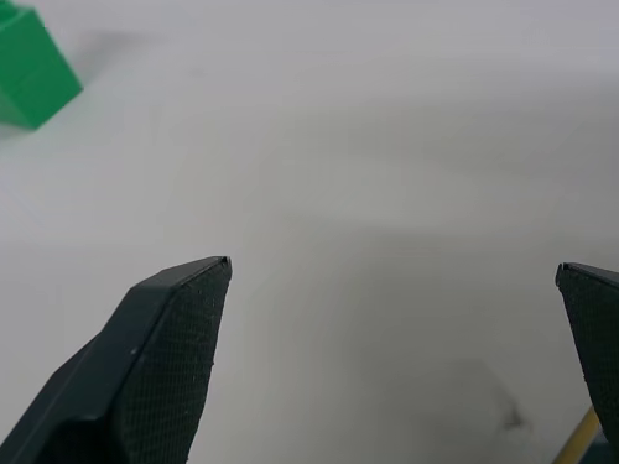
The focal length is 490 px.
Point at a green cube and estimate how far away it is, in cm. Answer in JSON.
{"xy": [11, 64], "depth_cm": 21.2}
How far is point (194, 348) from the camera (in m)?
0.081
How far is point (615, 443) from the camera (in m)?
0.077
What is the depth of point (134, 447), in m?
0.061
